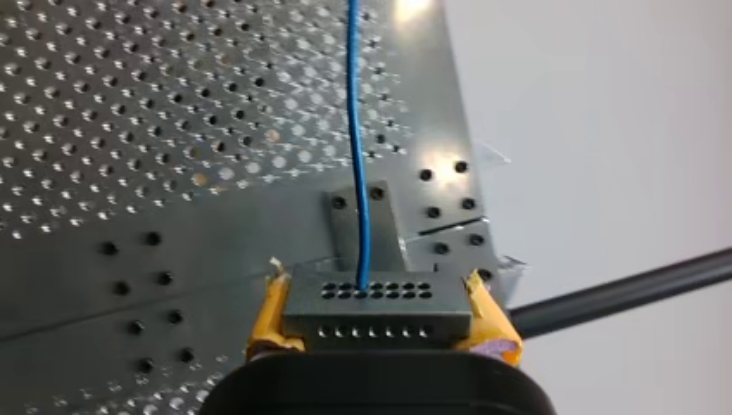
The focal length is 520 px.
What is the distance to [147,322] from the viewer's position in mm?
388

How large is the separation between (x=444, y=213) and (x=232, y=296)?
0.583 feet

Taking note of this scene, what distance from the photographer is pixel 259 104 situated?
1.266 feet

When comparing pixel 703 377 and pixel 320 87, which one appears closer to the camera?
pixel 320 87

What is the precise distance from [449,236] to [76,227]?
0.912 ft

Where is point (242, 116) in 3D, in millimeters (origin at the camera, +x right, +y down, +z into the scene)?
(-94, -79, 390)

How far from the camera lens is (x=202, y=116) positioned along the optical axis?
38.0 cm

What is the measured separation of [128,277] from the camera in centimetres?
38.3

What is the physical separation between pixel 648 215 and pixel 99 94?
0.470 meters

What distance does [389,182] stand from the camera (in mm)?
407

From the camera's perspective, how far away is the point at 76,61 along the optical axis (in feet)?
1.206

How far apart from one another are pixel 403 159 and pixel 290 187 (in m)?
0.090

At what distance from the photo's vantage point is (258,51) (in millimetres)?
382

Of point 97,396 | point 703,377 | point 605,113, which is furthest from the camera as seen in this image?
point 703,377

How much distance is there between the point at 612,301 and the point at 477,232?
16.1cm

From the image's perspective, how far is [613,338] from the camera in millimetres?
479

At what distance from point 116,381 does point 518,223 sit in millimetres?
348

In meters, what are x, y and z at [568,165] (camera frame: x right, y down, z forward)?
(0.177, -0.050, 0.459)

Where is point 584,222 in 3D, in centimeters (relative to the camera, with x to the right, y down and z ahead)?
(19.5, 0.0, 47.1)

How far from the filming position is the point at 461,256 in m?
0.421

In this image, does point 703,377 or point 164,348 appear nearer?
point 164,348

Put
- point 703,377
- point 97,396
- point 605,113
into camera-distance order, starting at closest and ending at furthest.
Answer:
point 97,396 < point 605,113 < point 703,377

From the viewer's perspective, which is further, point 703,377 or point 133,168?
point 703,377
